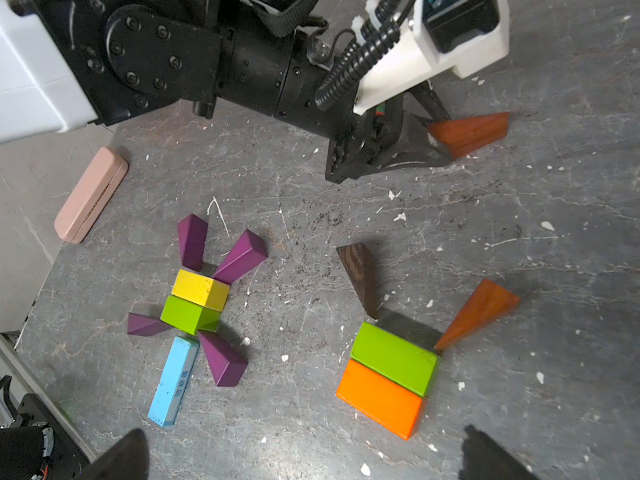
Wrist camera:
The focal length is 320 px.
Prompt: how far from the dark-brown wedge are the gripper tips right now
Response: 18.1 centimetres

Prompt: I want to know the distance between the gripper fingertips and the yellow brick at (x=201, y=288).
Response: 28.1 centimetres

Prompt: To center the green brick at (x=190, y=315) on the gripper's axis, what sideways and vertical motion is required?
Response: 13.4 centimetres left / 11.3 centimetres down

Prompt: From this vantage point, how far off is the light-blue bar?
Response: 34.8 centimetres

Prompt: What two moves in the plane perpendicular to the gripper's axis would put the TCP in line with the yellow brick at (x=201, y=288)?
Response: 12.3 centimetres left / 9.1 centimetres down

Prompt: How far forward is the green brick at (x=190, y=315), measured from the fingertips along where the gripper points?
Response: 22.1 centimetres

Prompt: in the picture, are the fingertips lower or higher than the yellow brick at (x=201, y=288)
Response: Lower

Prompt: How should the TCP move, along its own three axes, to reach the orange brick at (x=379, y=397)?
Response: 4.8 centimetres right / 9.9 centimetres down / 10.6 centimetres forward

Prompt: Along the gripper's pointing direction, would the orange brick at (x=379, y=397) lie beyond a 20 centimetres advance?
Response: No

